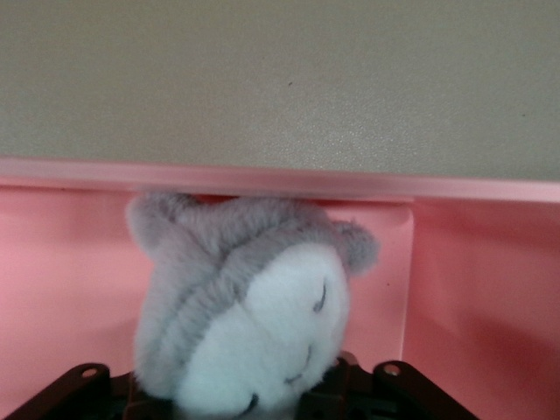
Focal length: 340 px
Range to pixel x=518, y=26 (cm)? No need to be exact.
Roughly 16 cm

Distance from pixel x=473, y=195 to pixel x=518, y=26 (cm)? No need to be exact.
Roughly 13 cm

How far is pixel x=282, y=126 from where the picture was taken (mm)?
Roughly 160 mm

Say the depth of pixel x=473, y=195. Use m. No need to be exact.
Roughly 0.08 m

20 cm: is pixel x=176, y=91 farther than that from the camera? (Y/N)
N

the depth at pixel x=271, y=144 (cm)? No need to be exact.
Roughly 16 cm

